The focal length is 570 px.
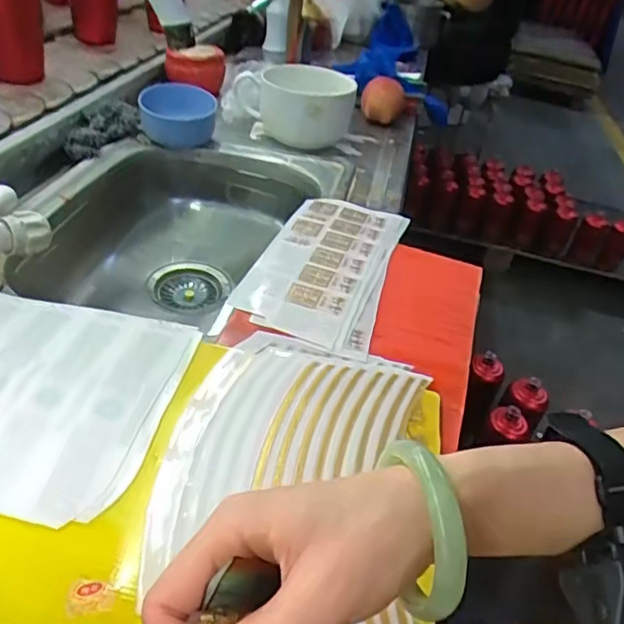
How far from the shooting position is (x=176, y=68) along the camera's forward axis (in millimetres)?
1040

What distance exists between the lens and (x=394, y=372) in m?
0.477

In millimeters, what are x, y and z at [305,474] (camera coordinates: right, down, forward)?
(-4, 111, 389)

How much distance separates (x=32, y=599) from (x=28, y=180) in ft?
1.846

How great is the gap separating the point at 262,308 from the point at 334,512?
12.80 inches

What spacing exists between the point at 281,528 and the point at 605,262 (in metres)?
2.455

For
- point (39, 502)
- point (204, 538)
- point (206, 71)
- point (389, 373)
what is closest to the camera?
point (204, 538)

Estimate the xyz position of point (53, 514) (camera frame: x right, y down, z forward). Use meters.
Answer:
(-0.160, 0.125, 0.350)

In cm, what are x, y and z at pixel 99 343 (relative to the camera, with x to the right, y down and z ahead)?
(-17.4, 2.5, 46.4)

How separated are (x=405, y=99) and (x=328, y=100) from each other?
308 mm

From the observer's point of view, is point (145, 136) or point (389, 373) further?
point (145, 136)

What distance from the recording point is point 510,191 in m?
2.180

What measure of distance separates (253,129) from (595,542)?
0.797 meters

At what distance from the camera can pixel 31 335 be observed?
46.3 centimetres

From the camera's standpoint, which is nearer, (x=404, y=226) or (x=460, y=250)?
(x=404, y=226)

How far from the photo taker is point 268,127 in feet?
3.021

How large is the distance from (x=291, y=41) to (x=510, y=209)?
1.352m

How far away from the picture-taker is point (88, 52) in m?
1.018

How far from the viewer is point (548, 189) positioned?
2.337 metres

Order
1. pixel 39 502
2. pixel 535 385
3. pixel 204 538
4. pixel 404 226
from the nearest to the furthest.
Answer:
1. pixel 204 538
2. pixel 39 502
3. pixel 404 226
4. pixel 535 385

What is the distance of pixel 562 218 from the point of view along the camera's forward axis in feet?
7.114

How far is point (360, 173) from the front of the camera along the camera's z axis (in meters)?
0.835
